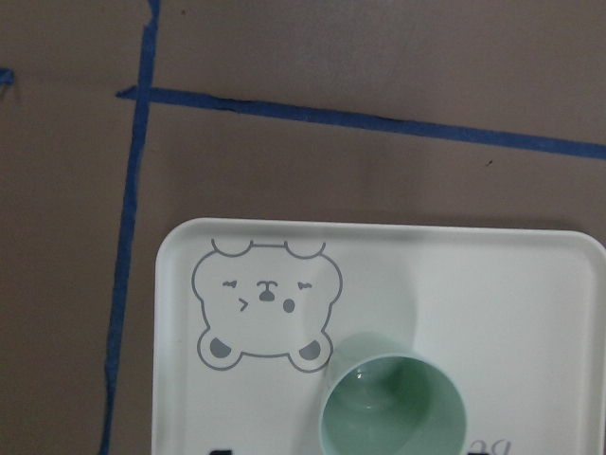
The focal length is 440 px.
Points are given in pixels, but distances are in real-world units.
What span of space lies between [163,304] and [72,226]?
8.3 centimetres

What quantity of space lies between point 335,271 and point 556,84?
199 millimetres

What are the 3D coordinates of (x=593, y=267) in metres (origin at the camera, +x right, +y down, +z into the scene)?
(0.199, 0.029, 0.301)

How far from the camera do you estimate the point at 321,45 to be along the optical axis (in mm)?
297

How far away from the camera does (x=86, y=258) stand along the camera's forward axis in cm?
29.9

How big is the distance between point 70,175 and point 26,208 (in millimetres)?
37

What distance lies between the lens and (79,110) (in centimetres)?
29.6

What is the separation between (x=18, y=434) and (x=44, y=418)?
21 mm

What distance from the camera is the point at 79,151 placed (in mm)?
297

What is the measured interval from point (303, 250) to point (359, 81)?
0.397 feet

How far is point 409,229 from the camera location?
0.977 ft

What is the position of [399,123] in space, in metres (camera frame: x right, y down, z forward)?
(0.065, -0.070, 0.300)

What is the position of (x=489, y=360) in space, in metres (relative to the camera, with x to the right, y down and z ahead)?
(0.129, 0.094, 0.304)

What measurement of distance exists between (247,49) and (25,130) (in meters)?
0.16

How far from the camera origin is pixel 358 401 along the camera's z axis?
0.979 ft

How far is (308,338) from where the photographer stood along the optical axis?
11.88 inches

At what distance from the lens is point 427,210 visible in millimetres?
302

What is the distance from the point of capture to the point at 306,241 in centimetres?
29.9
